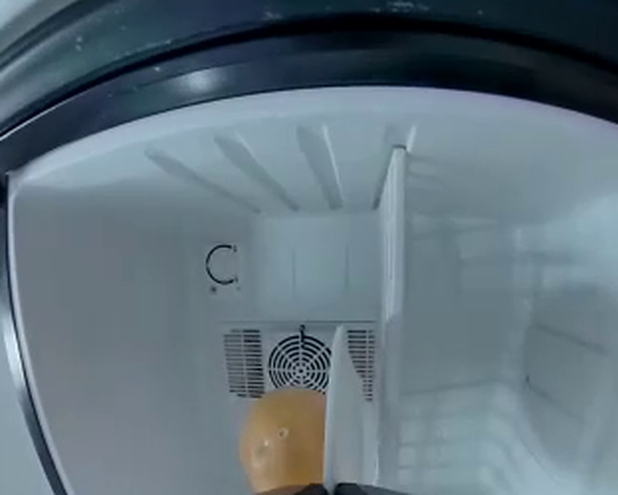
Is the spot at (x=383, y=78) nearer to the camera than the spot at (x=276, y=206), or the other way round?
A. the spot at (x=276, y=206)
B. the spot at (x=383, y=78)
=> B
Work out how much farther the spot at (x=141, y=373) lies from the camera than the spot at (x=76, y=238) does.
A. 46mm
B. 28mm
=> A
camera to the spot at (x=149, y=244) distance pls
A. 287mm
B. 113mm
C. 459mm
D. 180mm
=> A
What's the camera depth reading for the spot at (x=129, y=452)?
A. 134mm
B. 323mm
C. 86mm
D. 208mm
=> D
